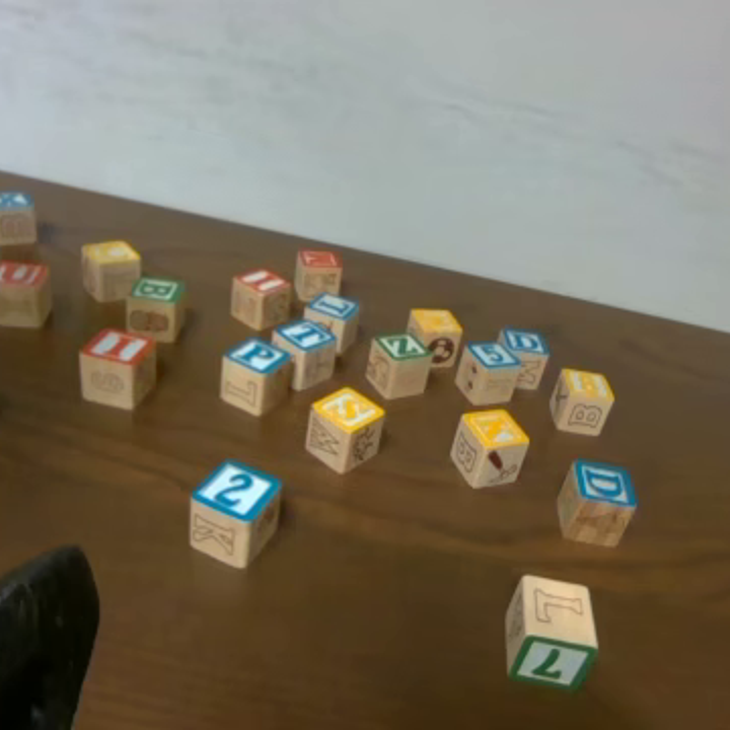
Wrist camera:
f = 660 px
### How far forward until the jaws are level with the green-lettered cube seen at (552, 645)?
0.119 m

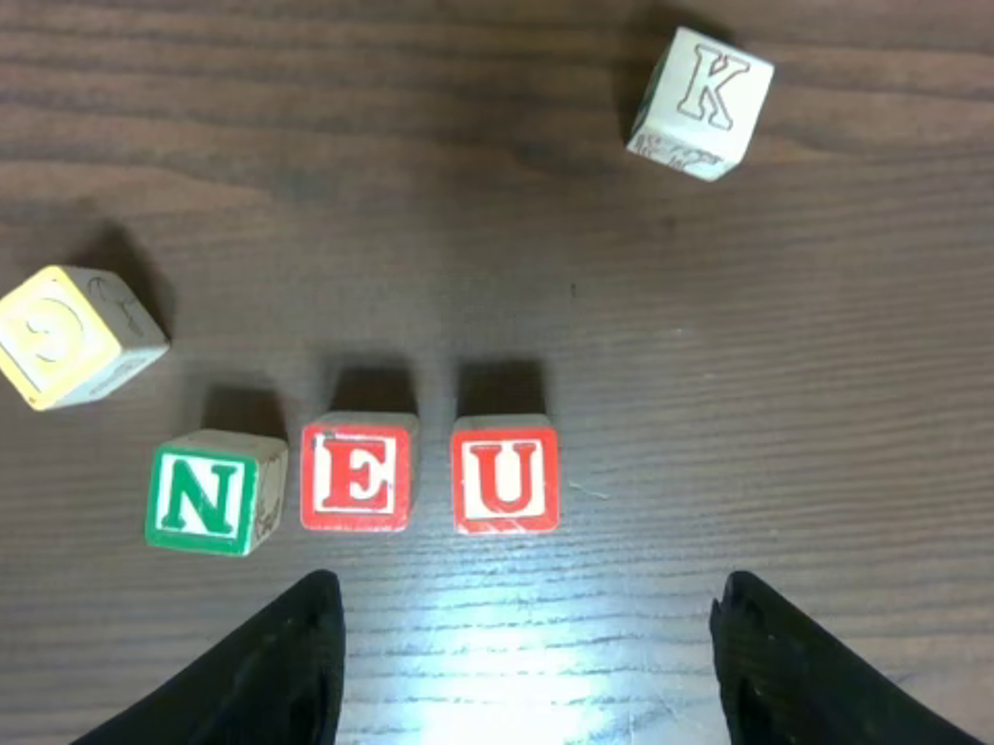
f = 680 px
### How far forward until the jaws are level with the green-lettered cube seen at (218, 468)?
0.086 m

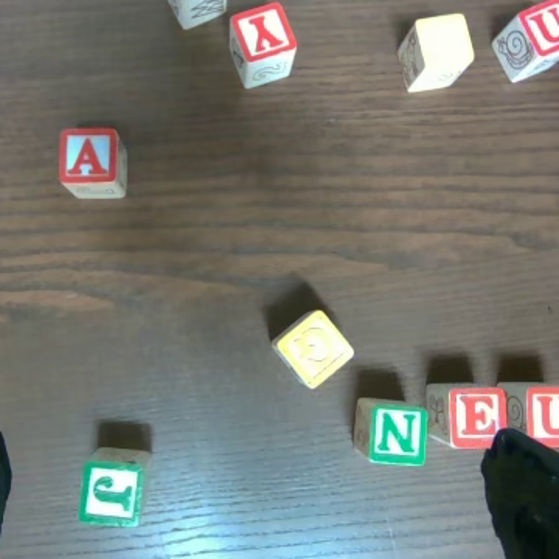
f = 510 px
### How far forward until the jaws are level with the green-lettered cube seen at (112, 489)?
0.106 m

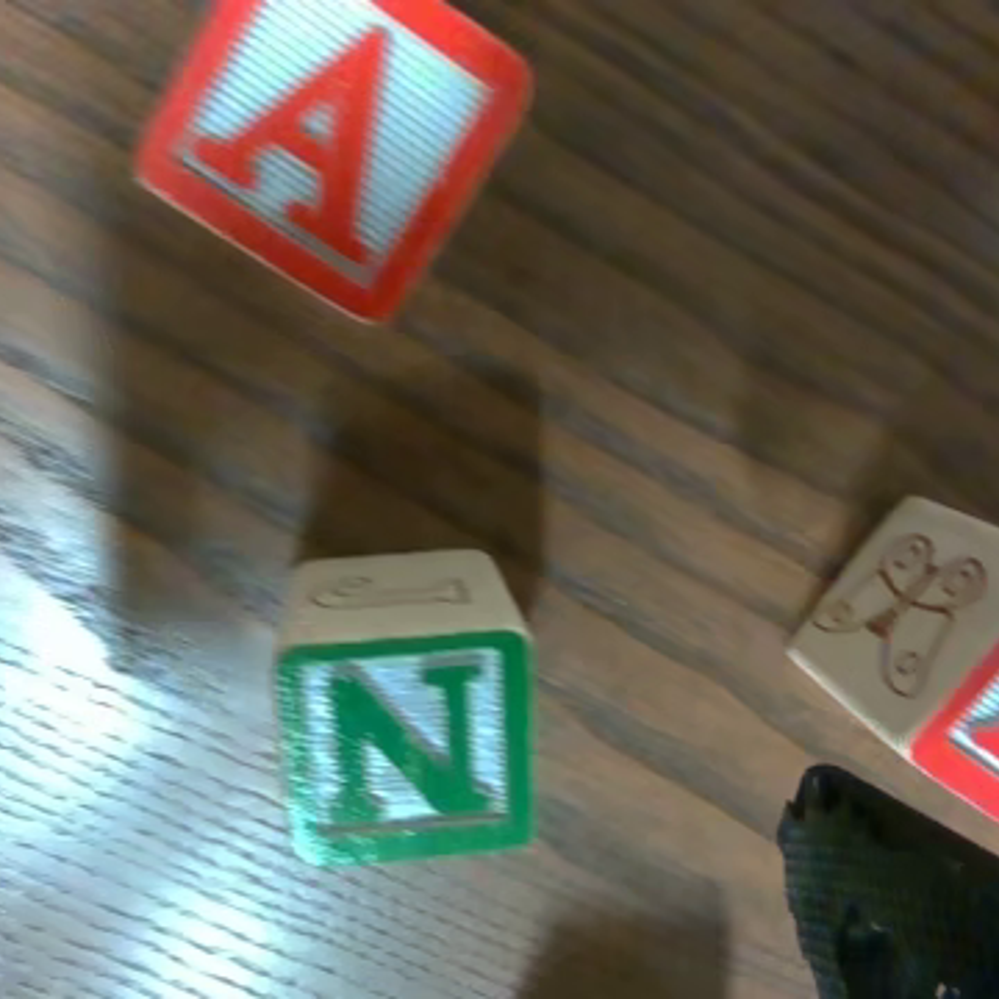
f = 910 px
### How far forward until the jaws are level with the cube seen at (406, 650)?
0.013 m

